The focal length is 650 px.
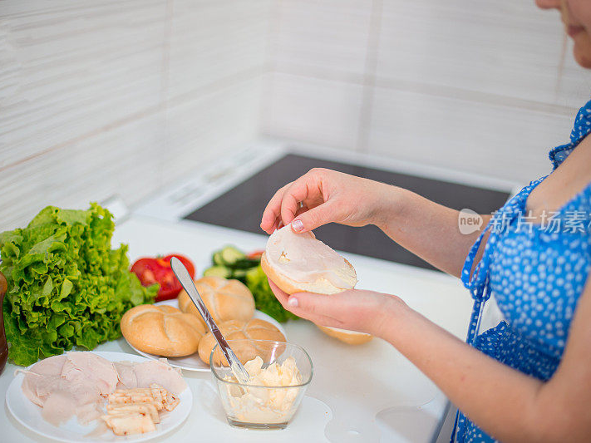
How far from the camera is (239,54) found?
1935 mm

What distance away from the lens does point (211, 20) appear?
1.71 metres

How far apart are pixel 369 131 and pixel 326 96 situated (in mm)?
181

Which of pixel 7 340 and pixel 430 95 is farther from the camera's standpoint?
pixel 430 95

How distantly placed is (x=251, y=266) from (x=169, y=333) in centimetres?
29

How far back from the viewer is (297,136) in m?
2.21

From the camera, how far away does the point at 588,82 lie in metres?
1.84

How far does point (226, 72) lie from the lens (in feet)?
6.18

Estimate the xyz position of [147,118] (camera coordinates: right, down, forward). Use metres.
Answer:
(-0.34, -0.24, 1.52)

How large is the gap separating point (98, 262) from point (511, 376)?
24.1 inches

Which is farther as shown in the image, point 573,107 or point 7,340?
point 573,107

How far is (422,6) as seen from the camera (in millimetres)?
1930

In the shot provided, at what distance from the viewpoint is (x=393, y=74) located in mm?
2029

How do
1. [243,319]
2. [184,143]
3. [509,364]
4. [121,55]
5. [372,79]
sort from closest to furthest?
[509,364], [243,319], [121,55], [184,143], [372,79]

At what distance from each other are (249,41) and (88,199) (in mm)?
839

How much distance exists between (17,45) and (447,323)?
2.91 feet

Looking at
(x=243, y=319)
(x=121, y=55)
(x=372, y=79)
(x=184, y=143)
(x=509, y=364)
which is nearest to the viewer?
(x=509, y=364)

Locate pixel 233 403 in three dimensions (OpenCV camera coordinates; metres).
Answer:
(-0.08, 0.24, 0.85)

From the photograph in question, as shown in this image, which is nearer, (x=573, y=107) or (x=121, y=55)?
(x=121, y=55)

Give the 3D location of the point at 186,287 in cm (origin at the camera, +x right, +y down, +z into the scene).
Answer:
(-16, 9, 94)

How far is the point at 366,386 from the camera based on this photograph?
1002 mm

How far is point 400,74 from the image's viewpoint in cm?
202

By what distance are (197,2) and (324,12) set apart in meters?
0.56
